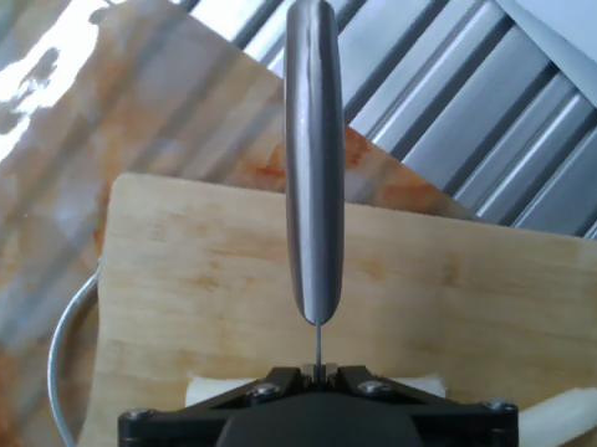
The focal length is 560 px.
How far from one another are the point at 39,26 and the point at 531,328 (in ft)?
1.138

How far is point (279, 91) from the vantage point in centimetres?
34.7

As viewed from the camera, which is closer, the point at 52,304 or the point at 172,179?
the point at 172,179

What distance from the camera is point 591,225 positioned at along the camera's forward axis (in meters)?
0.337

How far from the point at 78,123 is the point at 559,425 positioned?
1.086ft

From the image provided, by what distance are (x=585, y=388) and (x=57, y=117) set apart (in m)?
0.353

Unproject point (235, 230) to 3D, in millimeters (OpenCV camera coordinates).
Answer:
(-37, 4, 331)

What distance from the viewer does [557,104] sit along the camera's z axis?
1.106ft

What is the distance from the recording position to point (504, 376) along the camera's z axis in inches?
12.67

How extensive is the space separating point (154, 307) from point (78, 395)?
0.078 metres

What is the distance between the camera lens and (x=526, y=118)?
33.9 centimetres

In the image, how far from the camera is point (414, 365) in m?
0.325

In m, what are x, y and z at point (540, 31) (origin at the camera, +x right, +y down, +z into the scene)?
(0.146, -0.116, 0.332)

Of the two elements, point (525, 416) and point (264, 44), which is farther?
point (264, 44)

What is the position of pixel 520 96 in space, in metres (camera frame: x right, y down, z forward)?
(0.136, -0.078, 0.339)

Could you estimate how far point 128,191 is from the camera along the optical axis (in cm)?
33.5

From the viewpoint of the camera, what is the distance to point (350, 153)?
34.4 centimetres

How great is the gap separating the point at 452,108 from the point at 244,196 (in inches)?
5.44

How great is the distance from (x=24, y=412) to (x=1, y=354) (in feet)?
0.127

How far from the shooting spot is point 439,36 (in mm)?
341
